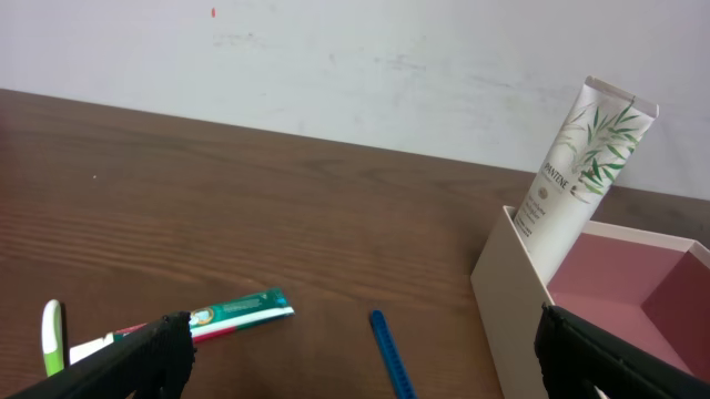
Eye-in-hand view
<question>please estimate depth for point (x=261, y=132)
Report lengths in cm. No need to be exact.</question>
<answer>about 59 cm</answer>
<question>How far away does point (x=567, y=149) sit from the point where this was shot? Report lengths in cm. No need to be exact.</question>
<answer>about 26 cm</answer>
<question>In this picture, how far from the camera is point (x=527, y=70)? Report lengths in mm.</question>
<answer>about 549 mm</answer>
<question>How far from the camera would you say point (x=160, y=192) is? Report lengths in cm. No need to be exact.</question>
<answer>about 40 cm</answer>
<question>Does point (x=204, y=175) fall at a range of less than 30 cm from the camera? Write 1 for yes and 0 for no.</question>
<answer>0</answer>
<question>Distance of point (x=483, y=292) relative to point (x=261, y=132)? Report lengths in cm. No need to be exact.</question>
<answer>about 42 cm</answer>
